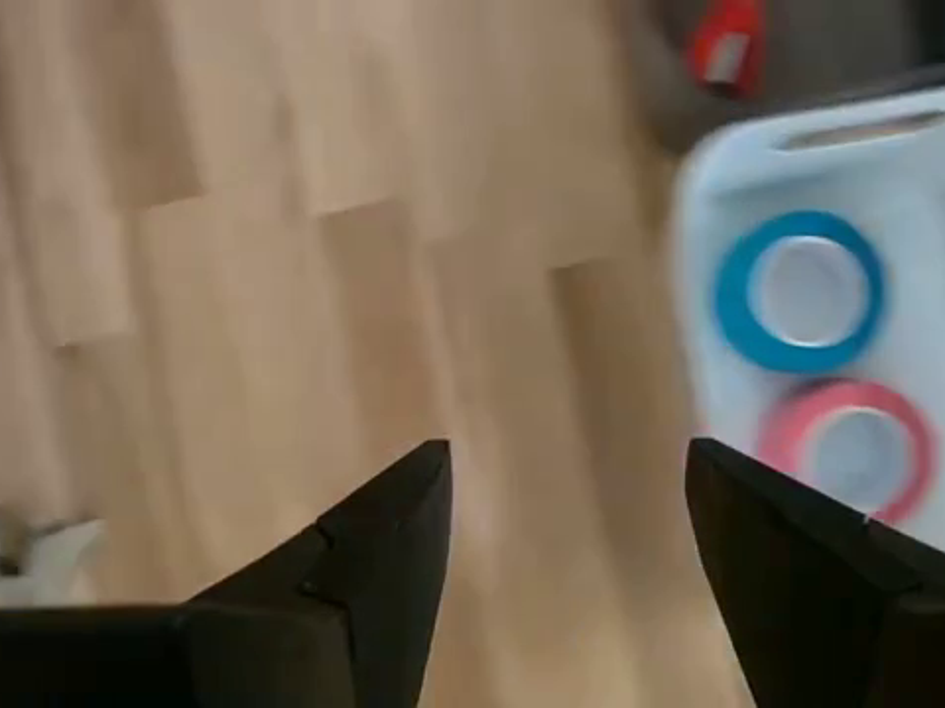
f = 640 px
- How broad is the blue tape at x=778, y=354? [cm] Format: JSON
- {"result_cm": 6.2}
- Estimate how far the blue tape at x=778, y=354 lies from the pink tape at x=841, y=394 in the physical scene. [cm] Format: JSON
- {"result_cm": 2.8}
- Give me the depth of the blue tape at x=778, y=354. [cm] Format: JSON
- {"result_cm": 24.6}
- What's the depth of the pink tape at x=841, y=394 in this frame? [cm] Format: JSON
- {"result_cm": 24.4}
